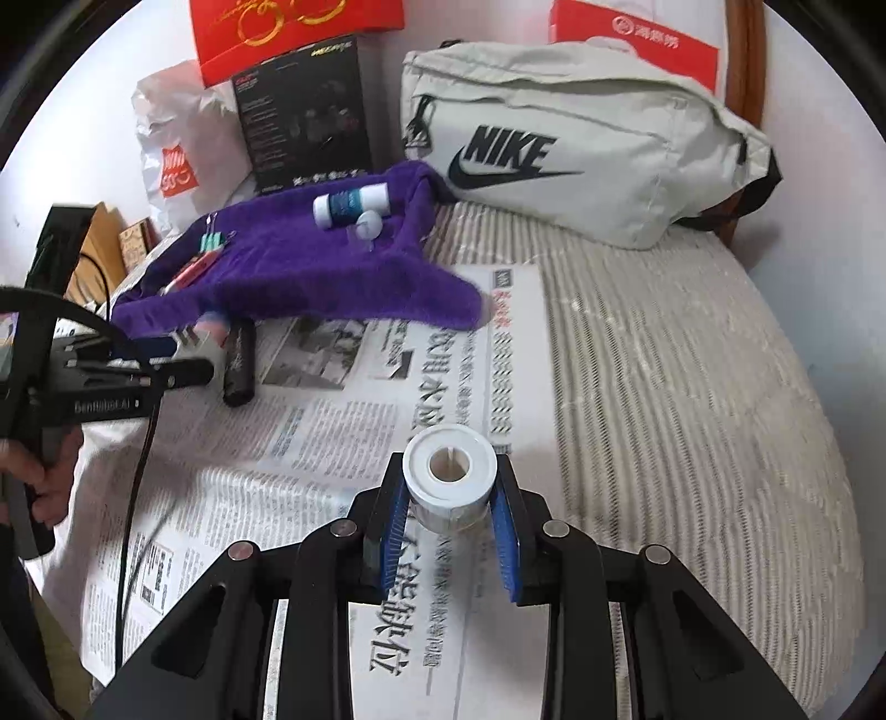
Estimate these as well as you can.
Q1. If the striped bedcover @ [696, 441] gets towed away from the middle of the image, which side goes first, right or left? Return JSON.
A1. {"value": "right"}

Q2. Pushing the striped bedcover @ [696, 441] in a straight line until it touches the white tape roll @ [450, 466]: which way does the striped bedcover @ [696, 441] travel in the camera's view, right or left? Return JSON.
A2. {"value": "left"}

